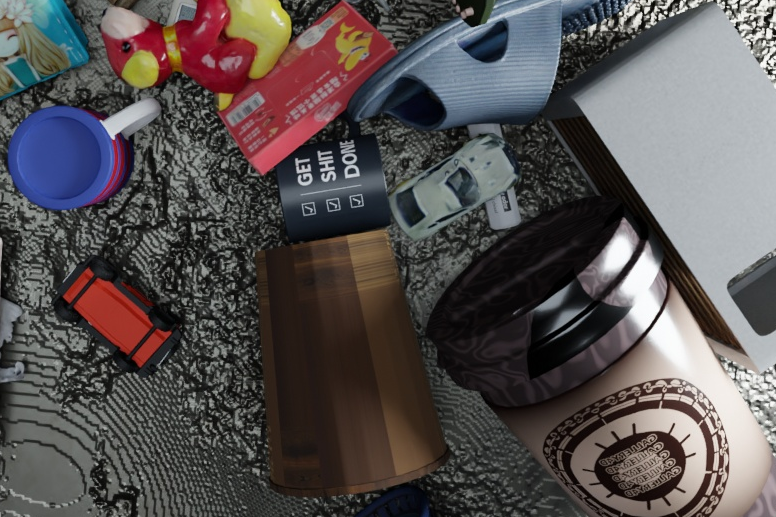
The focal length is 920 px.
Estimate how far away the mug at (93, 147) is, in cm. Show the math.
Endpoints: (16, 129), (158, 116)
Physical size ≈ 10.7 cm
Size in the image = √((158 − 16)² + (129 − 116)²) = 143 px
Distance = focal length × physical size / size in the image = 920 × 10.7 / 143 = 68.8 cm
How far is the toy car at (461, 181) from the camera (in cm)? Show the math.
Endpoints: (395, 220), (513, 152)
Physical size ≈ 10.4 cm
Size in the image = √((513 − 395)² + (220 − 152)²) = 136 px
Distance = focal length × physical size / size in the image = 920 × 10.4 / 136 = 70.4 cm
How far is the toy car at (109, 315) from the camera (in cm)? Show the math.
Endpoints: (67, 277), (167, 356)
Physical size ≈ 9.8 cm
Size in the image = √((167 − 67)² + (356 − 277)²) = 127 px
Distance = focal length × physical size / size in the image = 920 × 9.8 / 127 = 71.0 cm
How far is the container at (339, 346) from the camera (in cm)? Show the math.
Endpoints: (351, 235), (351, 494)
Physical size ≈ 19.0 cm
Size in the image = 494 − 235 = 259 px
Distance = focal length × physical size / size in the image = 920 × 19.0 / 259 = 67.5 cm
